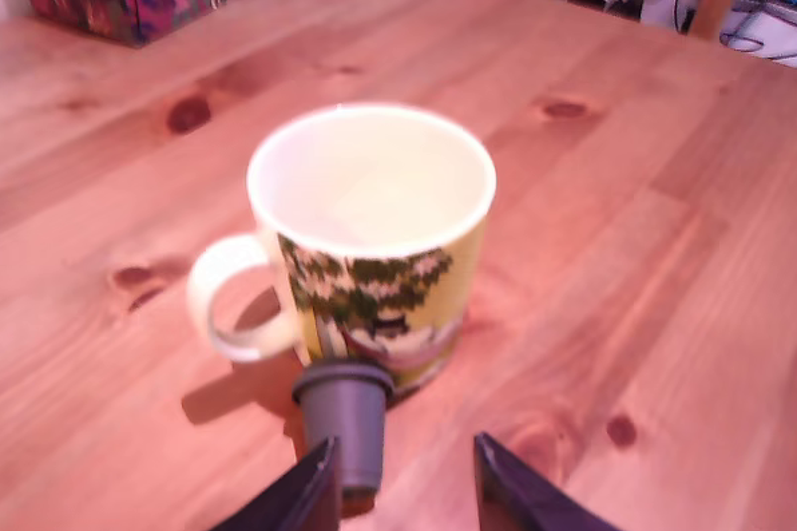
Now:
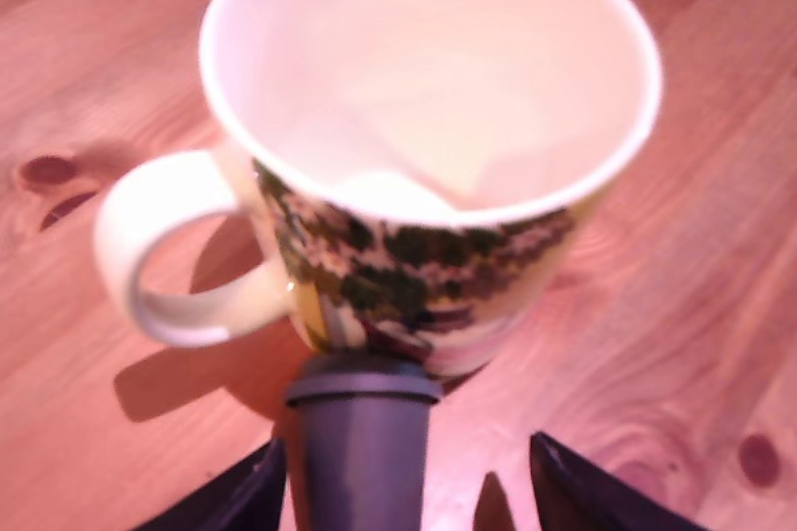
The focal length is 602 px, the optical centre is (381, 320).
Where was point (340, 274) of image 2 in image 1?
[326, 297]
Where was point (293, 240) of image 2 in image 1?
[299, 279]
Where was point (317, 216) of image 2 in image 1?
[312, 259]
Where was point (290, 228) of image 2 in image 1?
[298, 271]
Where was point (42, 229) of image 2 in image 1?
[129, 312]
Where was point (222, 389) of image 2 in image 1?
[253, 402]
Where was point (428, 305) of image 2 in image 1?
[378, 314]
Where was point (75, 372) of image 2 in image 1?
[154, 397]
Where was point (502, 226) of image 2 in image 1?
[407, 256]
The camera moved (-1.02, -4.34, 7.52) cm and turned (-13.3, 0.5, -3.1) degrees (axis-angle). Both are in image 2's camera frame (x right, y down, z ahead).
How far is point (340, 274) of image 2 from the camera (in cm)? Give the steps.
In image 1: (326, 297)
Lens distortion: small
Corrected for the turn = (326, 297) rotated by (13.3, -0.5, 3.1) degrees = (324, 150)
Shift in y = 150 - 274 = -124 px
Pixels from centre = 150 - 320 = -170 px
Depth = (focal length * move down - pixels from centre * move ahead) / shift = (602 * (-4.34) - (-170) * 7.52) / (-124) = (-2612.68 - (-1278.4)) / (-124) = -1334.28 / (-124) = 10.8 cm
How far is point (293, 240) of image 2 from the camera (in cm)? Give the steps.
In image 1: (299, 279)
Lens distortion: small
Corrected for the turn = (299, 279) rotated by (13.3, -0.5, 3.1) degrees = (296, 129)
Shift in y = 129 - 240 = -111 px
Pixels from centre = 129 - 320 = -191 px
Depth = (focal length * move down - pixels from centre * move ahead) / shift = (602 * (-4.34) - (-191) * 7.52) / (-111) = (-2612.68 - (-1436.32)) / (-111) = -1176.36 / (-111) = 10.6 cm
